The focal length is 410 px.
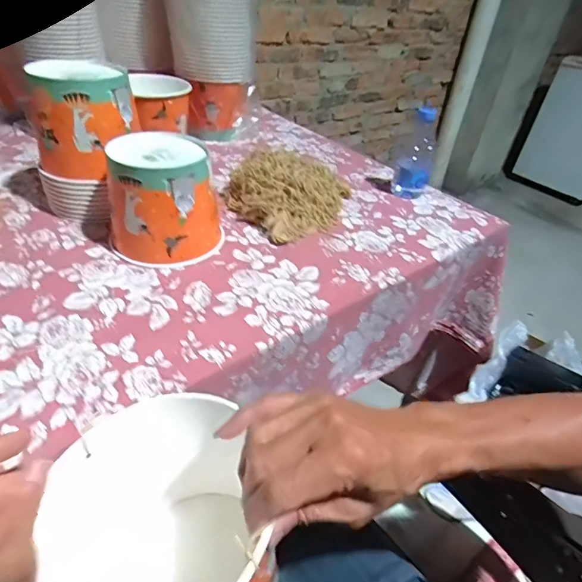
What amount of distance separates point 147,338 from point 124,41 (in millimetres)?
744

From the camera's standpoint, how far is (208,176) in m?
0.548

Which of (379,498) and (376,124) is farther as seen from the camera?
(376,124)

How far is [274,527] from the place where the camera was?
9.63 inches

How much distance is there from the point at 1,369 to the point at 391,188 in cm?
68.8

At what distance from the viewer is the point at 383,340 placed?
668 mm

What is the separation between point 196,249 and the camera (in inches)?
22.47

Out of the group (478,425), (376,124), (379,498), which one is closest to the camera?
(379,498)

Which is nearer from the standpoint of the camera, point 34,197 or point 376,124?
point 34,197

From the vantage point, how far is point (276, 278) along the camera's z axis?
0.561 meters

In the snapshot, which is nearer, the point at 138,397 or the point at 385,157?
the point at 138,397

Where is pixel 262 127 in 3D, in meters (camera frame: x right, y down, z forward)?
(-0.077, -0.434, 1.086)

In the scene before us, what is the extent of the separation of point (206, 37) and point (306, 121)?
3.319ft

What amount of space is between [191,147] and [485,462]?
50.3 cm

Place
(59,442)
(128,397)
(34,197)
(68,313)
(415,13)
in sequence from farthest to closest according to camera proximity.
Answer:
(415,13)
(34,197)
(68,313)
(128,397)
(59,442)

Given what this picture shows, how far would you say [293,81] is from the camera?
1.655 metres

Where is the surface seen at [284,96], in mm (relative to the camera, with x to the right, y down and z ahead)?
(-26, -807, 1694)

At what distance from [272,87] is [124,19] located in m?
0.894

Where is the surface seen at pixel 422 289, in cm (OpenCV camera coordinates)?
(20.9, -0.2, 64.9)

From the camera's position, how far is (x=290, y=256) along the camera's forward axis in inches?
24.08

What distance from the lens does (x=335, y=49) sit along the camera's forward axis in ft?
5.437

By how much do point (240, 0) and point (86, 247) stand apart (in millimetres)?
628

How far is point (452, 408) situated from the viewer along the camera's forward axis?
31.6cm
